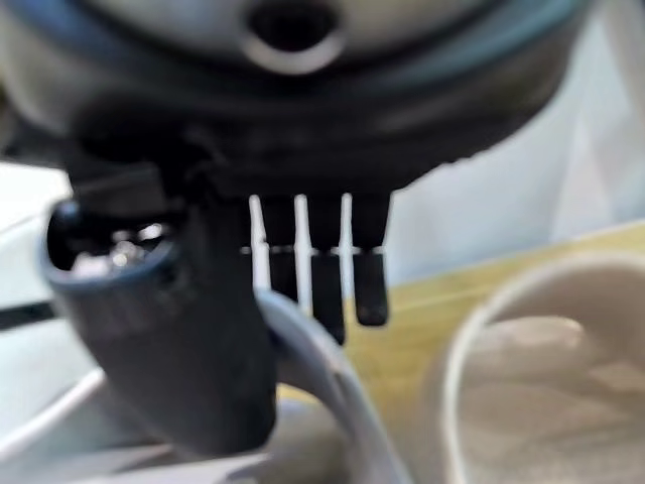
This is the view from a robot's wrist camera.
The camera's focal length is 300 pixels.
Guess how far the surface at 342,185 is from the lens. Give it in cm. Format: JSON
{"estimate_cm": 6.9}
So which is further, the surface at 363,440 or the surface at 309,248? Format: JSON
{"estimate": "surface at 309,248"}
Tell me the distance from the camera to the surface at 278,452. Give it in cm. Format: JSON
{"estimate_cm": 12.6}
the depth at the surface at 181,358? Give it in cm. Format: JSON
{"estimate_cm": 6.4}
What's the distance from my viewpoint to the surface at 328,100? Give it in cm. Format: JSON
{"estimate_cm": 4.8}
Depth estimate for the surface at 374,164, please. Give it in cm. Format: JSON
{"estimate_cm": 6.1}
